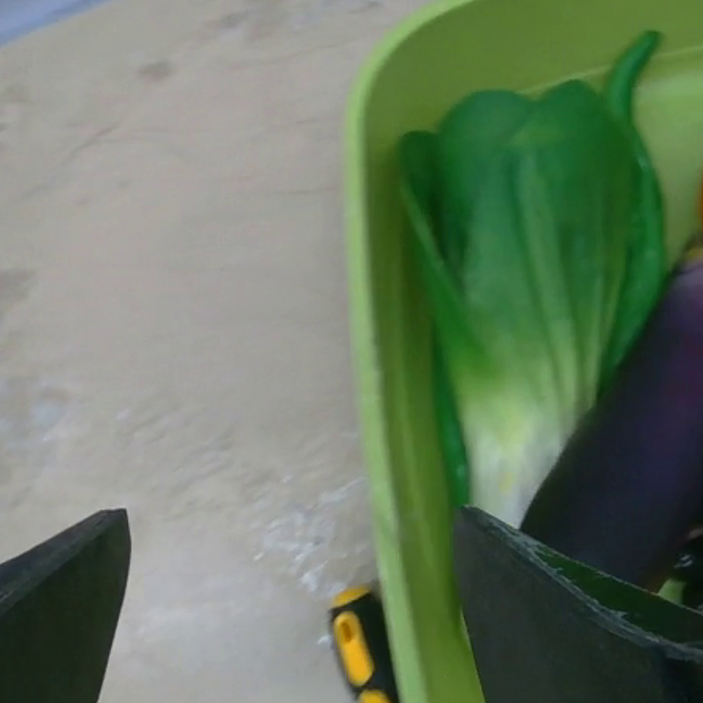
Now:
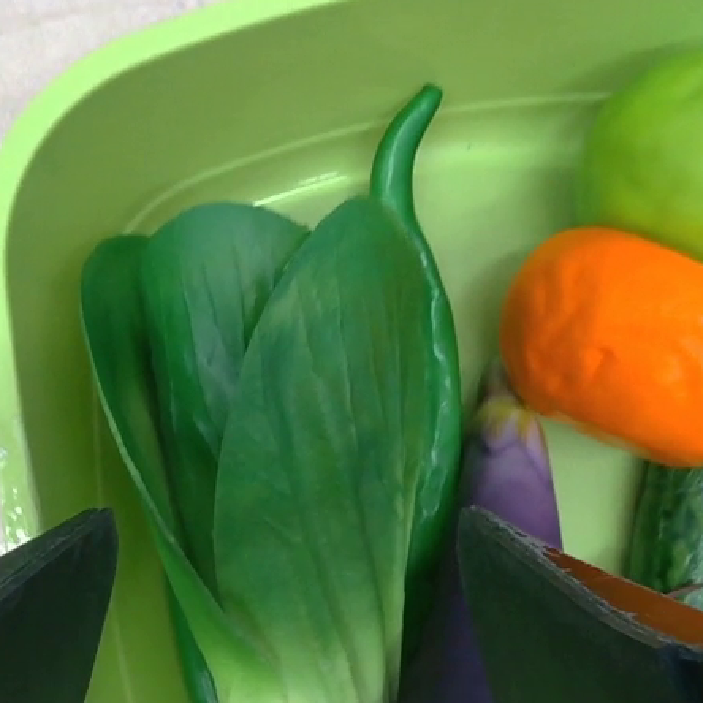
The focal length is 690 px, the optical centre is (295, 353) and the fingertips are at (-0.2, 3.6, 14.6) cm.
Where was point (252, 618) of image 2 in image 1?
[486, 326]
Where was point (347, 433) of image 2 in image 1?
[559, 215]
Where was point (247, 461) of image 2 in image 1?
[489, 224]
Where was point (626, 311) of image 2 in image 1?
out of view
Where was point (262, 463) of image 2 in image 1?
[499, 225]
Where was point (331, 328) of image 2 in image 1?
[552, 151]
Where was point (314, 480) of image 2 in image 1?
[534, 241]
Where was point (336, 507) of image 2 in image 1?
[546, 259]
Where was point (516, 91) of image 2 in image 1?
out of view
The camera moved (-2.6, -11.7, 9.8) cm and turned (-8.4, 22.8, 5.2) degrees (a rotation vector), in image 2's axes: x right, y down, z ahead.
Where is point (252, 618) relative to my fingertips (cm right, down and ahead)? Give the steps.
Same point in image 1: (486, 326)
Lens distortion: small
Without the rotation = (486, 326) rotated by (8.4, -22.8, -5.2) degrees = (199, 220)
Shift in y = 220 - 618 = -398 px
Pixels from centre = 220 - 353 = -133 px
Depth = (focal length * move down - pixels from centre * move ahead) / shift = (690 * (-11.7) - (-133) * 9.8) / (-398) = (-8073 - (-1303.4)) / (-398) = -6769.6 / (-398) = 17.0 cm
Right of the camera = (x - centre x) * depth / focal length = (252 - 295) * 17.0 / 690 = -1.1 cm
Down from the camera = (y - centre y) * depth / focal length = (618 - 353) * 17.0 / 690 = 6.5 cm
From the fingertips = (right, down, depth) - fingertips = (-1.1, 6.5, 17.0) - (-0.2, 3.6, 14.6) = (-0.9, 2.9, 2.4) cm
Between the fingers? no
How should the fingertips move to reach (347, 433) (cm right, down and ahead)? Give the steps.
Same point in image 1: (559, 215)
Lens distortion: small
Without the rotation = (559, 215) rotated by (8.4, -22.8, -5.2) degrees = (259, 107)
Shift in y = 107 - 433 = -326 px
Pixels from centre = 107 - 353 = -246 px
Depth = (focal length * move down - pixels from centre * move ahead) / shift = (690 * (-11.7) - (-246) * 9.8) / (-326) = (-8073 - (-2410.8)) / (-326) = -5662.2 / (-326) = 17.4 cm
Right of the camera = (x - centre x) * depth / focal length = (347 - 295) * 17.4 / 690 = 1.3 cm
Down from the camera = (y - centre y) * depth / focal length = (433 - 353) * 17.4 / 690 = 2.0 cm
From the fingertips = (right, down, depth) - fingertips = (1.3, 2.0, 17.4) - (-0.2, 3.6, 14.6) = (1.5, -1.6, 2.8) cm
Between the fingers? no
